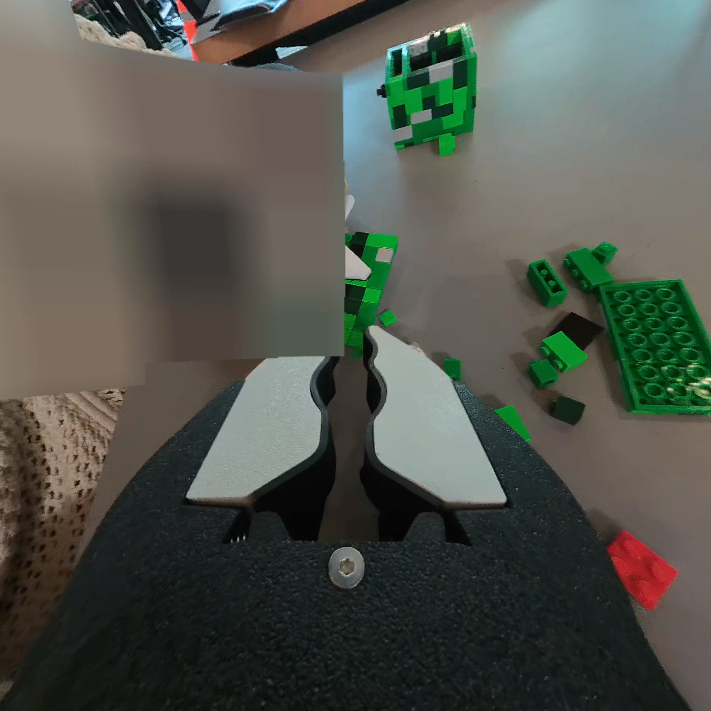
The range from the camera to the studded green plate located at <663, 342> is 14.0 cm.
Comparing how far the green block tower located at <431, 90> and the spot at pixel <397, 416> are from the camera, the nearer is the spot at pixel <397, 416>.
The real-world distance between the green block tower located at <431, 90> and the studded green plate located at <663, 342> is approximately 22.8 cm.
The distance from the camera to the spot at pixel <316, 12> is 42.8 cm.
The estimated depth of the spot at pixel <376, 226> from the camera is 23.2 cm.
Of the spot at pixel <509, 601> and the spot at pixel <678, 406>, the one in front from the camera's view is the spot at pixel <509, 601>.
